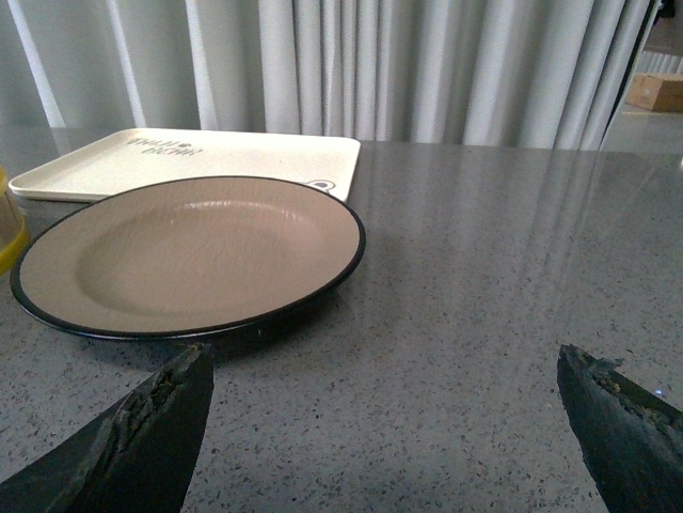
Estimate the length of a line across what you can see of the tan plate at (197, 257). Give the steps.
Actual size ≈ 21.2 cm
Edge pixels: (12, 275), (364, 240)
Apparent size = sqrt((364 - 12)^2 + (275 - 240)^2) = 354 px
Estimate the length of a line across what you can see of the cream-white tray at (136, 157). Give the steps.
Actual size ≈ 39.8 cm
Edge pixels: (43, 164), (354, 164)
Apparent size = 354 - 43 = 311 px
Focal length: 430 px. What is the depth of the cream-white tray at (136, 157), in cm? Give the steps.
Distance = focal length * actual size / apparent size = 430 * 39.8 / 311 = 55.0 cm
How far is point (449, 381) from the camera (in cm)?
24.5
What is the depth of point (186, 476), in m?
0.088
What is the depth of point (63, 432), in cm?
21.1
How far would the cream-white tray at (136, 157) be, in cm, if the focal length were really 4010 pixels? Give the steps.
Distance = focal length * actual size / apparent size = 4010 * 39.8 / 311 = 513.2 cm
